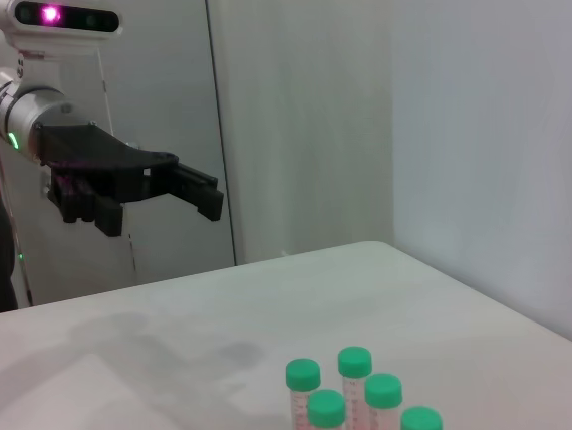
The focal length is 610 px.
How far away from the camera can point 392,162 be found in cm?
87.4

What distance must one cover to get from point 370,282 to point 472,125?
0.744ft

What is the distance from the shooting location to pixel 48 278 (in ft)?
5.981

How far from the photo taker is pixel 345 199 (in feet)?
4.259

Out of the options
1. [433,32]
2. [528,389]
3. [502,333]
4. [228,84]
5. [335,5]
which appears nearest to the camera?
[528,389]

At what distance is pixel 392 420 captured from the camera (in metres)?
0.326

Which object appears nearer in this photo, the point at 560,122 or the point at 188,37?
the point at 560,122

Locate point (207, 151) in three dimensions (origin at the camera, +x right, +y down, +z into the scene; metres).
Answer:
(-0.244, -0.198, 1.877)

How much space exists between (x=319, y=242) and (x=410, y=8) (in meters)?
0.742

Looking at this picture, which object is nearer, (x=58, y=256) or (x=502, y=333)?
(x=502, y=333)

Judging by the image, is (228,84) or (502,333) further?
(228,84)

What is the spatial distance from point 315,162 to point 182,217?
2.142 ft

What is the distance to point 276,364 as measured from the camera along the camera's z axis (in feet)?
1.927

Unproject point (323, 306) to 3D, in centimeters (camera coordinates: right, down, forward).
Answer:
(4.4, 10.7, 70.8)

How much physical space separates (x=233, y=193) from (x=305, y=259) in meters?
1.078

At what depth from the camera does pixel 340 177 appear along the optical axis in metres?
1.300

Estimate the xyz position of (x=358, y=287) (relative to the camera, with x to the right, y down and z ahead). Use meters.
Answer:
(0.090, 0.090, 0.755)

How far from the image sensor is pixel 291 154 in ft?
4.911

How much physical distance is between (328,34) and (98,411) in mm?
938

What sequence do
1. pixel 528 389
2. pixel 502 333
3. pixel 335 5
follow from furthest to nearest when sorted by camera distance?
pixel 335 5
pixel 502 333
pixel 528 389

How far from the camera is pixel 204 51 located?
181.7 cm

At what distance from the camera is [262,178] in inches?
66.22

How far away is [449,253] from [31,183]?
1.353m
